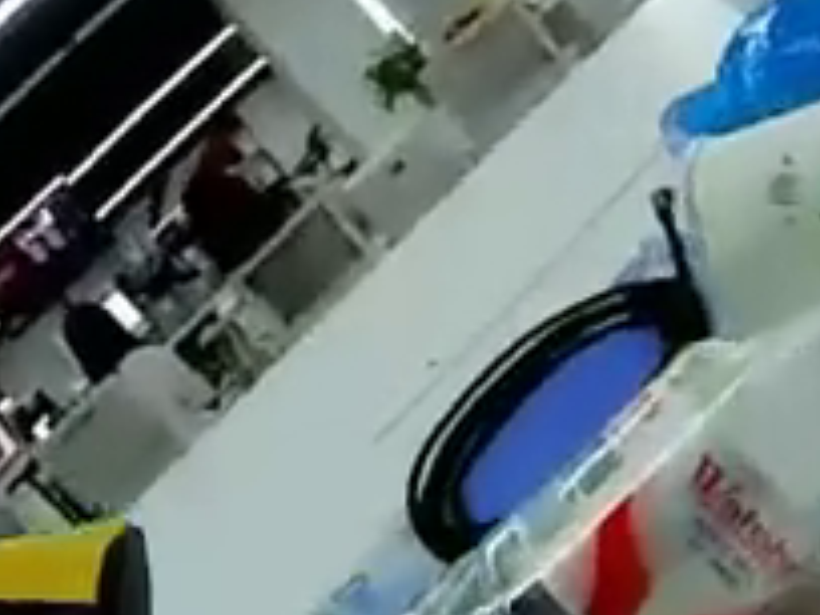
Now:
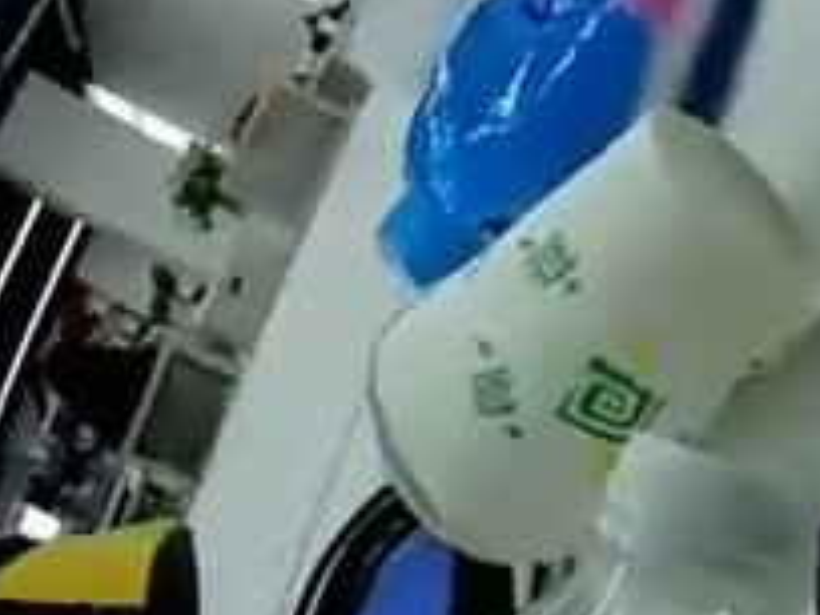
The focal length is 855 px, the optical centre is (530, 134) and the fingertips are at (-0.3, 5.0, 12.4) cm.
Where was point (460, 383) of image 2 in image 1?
[760, 181]
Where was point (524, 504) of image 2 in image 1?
[774, 273]
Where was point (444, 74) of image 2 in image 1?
[773, 6]
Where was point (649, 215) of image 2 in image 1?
out of view
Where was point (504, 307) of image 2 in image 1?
[810, 139]
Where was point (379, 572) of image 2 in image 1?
[561, 365]
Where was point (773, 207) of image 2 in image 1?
out of view
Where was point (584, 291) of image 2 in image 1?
out of view
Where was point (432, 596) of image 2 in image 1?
[628, 367]
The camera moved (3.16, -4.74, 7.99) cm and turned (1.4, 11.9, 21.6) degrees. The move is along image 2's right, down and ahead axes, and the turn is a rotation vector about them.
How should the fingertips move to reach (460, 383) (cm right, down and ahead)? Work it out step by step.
Same point in image 1: (760, 181)
Lens distortion: small
With the camera's turn undone = (760, 181) rotated by (-1.4, -11.9, -21.6) degrees = (586, 147)
Disparity in y = 147 - 383 = -236 px
Pixels from centre = 147 - 134 = 13 px
Depth = (focal length * move down - pixels from centre * move ahead) / disparity = (855 * (-4.74) - 13 * 7.99) / (-236) = (-4052.7 - 103.87) / (-236) = -4156.57 / (-236) = 17.6 cm
Right of the camera ≈ -1.5 cm
Down from the camera ≈ 5.3 cm
From the fingertips = (right, down, depth) - fingertips = (-1.5, 5.3, 17.6) - (-0.3, 5.0, 12.4) = (-1.2, 0.3, 5.2) cm
Would the fingertips close on that exact spot? no
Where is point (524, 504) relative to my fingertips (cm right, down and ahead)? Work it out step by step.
Same point in image 1: (774, 273)
Lens distortion: too large to triangulate
Depth by eye ≈ 16.4 cm
Right of the camera ≈ -0.1 cm
Down from the camera ≈ 7.6 cm
From the fingertips = (right, down, depth) - fingertips = (-0.1, 7.6, 16.4) - (-0.3, 5.0, 12.4) = (0.2, 2.6, 4.0) cm
Would the fingertips close on that exact spot? no
